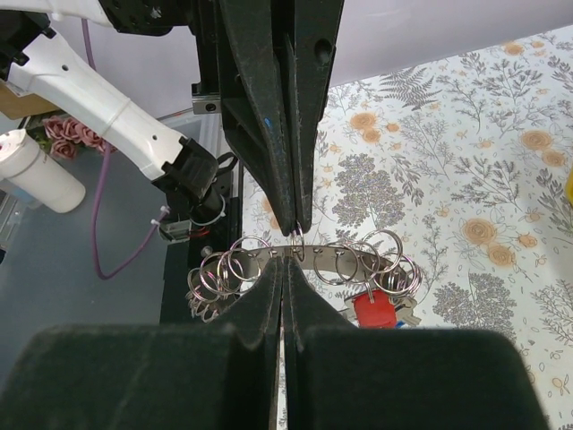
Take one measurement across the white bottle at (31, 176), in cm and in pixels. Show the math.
Real span ≈ 7.4 cm
Opposite edges: (21, 188), (50, 157)
Apparent span = √((50 − 21)² + (188 − 157)²) = 42 px
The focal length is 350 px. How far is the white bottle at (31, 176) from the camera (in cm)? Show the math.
Distance = focal length × real span ÷ apparent span = 350 × 7.4 ÷ 42 = 61.7 cm
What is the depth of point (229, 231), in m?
0.568
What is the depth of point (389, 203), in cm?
52.3
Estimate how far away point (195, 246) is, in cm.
57.1
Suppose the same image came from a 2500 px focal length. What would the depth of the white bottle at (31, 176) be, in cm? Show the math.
Distance = focal length × real span ÷ apparent span = 2500 × 7.4 ÷ 42 = 440.5 cm
